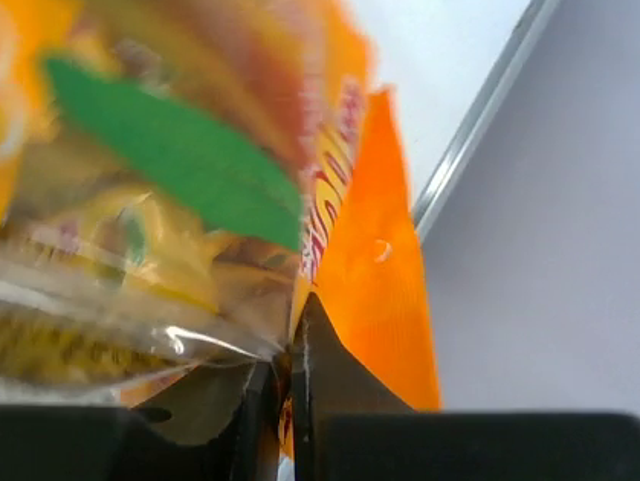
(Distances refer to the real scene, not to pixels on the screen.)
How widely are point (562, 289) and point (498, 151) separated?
95 millimetres

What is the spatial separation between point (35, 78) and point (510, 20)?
233 millimetres

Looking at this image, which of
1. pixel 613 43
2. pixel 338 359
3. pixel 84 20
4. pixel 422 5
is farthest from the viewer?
pixel 613 43

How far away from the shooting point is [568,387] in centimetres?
29.6

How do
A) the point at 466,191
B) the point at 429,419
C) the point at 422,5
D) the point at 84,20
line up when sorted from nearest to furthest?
the point at 429,419 → the point at 84,20 → the point at 422,5 → the point at 466,191

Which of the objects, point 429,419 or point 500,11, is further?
point 500,11

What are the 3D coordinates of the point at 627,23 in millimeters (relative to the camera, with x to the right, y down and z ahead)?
(168, -119, 325)

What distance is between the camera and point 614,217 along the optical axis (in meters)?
0.30

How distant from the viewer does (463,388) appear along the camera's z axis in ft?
1.10

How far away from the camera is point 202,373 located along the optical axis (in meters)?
0.09

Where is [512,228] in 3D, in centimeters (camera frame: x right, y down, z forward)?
(11.0, -0.7, 34.2)

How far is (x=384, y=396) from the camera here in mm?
83

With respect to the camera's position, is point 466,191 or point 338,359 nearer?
point 338,359

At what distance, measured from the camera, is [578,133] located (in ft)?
1.08

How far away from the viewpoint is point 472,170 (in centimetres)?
37.1

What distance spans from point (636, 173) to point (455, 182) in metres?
0.09

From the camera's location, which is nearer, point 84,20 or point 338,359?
point 338,359

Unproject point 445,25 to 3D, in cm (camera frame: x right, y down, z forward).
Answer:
(6.0, -10.3, 28.4)

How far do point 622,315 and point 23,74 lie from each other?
272 mm

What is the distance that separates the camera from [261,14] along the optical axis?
0.725ft

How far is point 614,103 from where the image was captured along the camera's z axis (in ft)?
1.04

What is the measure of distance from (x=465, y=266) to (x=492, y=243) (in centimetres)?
2.2
